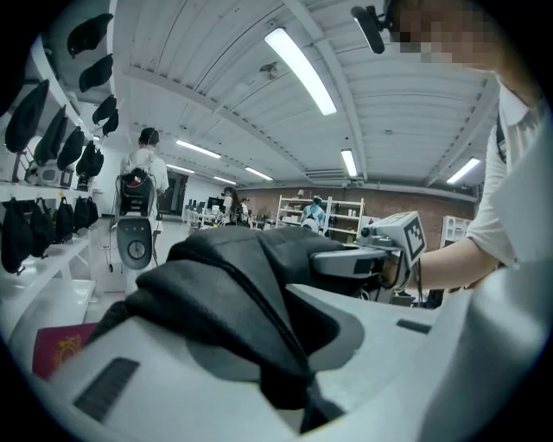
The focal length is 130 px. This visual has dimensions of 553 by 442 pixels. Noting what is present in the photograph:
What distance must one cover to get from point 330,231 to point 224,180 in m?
4.356

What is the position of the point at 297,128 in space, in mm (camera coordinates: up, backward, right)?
(1864, -2271, 434)

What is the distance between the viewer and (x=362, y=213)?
338.0cm

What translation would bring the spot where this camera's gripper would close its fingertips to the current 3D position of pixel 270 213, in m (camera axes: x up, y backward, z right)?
(0.324, -4.734, -0.233)

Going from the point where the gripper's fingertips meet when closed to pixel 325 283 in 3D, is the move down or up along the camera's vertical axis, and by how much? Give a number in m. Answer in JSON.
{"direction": "down", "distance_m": 0.029}

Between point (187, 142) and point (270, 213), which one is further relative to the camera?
point (270, 213)

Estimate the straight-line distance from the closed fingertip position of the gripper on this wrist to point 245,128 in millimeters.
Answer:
2940

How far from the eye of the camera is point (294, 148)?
3051 millimetres

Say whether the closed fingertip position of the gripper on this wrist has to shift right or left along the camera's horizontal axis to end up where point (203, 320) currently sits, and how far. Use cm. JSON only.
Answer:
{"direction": "left", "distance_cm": 4.9}

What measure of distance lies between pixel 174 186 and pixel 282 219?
177.65 inches

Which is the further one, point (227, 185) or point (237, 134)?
point (227, 185)

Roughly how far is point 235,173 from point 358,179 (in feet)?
14.713

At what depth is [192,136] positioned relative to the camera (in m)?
2.787

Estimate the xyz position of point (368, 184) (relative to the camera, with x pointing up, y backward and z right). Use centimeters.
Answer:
(114.0, -347.7, 287.4)

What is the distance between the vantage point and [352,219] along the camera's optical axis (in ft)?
11.880

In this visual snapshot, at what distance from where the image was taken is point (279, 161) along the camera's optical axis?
394.9 centimetres

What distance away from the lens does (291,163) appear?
11.723 ft

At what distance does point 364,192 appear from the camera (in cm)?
367.9

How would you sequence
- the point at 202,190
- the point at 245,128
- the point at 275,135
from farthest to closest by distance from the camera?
the point at 202,190 > the point at 275,135 > the point at 245,128

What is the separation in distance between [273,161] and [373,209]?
11.655 ft

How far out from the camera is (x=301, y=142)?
9.065ft

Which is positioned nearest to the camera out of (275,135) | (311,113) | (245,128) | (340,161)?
(311,113)

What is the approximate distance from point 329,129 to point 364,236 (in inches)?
108.34

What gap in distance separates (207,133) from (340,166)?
3740 mm

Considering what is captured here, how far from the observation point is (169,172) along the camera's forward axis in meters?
4.109

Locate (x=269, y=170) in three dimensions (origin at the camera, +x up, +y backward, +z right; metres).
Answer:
(1.835, -4.543, -0.250)

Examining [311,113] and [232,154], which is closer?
[311,113]
